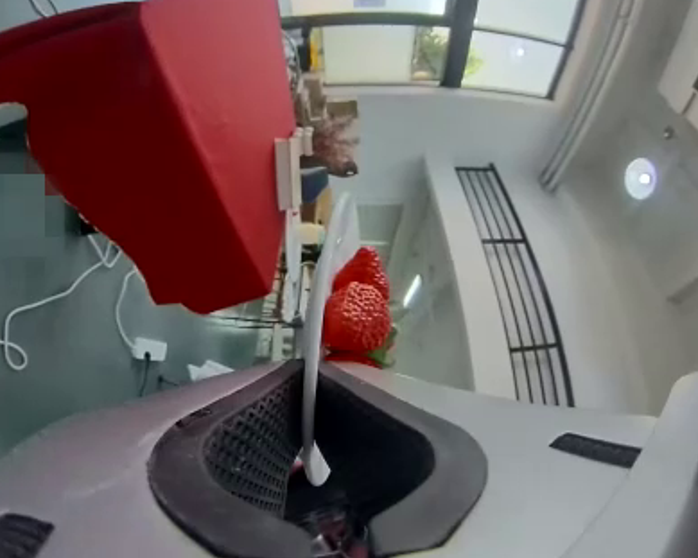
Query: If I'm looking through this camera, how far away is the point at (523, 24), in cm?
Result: 249.5 cm
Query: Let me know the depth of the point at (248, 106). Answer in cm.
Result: 47.8 cm
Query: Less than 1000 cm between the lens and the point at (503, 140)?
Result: yes
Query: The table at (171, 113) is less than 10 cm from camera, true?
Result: no
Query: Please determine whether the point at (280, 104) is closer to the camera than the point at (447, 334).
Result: yes
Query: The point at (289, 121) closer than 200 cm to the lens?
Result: yes
